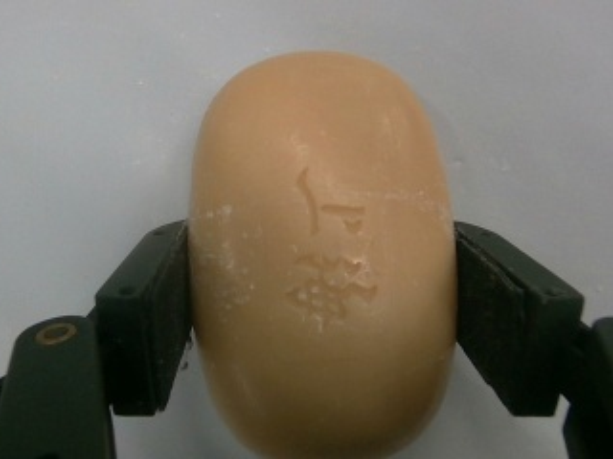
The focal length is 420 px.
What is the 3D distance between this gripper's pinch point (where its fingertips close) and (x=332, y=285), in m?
0.044

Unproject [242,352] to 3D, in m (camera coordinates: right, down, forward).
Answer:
(-0.011, 0.021, 0.071)

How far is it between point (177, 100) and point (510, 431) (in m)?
0.118

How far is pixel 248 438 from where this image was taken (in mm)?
75

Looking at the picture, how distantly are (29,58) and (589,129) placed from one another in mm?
149

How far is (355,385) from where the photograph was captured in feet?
0.227

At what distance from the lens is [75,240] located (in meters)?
0.103

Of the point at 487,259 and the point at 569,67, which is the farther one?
the point at 569,67

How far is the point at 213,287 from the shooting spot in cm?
7.4

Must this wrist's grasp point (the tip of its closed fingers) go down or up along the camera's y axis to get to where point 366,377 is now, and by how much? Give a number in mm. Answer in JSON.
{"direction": "down", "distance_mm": 18}

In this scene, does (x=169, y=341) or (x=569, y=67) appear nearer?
(x=169, y=341)

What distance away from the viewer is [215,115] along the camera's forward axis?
7.8 cm

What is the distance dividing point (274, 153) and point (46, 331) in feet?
0.152

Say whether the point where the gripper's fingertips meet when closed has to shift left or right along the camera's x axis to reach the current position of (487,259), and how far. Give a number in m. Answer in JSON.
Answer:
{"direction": "right", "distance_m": 0.030}

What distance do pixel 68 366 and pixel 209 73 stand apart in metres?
0.080

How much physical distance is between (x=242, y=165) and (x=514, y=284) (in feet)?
0.164

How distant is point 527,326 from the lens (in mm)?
68

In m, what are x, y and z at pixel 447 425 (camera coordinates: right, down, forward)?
(0.034, 0.048, 0.103)

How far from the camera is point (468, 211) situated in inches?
4.25

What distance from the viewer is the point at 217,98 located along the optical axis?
3.17 inches

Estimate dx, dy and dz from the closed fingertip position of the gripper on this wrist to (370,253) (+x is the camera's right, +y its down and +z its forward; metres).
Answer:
(0.008, -0.002, -0.043)

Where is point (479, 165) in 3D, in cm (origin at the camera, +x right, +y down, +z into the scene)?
(4.4, -1.7, 10.9)

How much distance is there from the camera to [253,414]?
7.2 centimetres

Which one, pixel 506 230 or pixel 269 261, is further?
pixel 506 230

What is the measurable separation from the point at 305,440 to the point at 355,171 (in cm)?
4.7
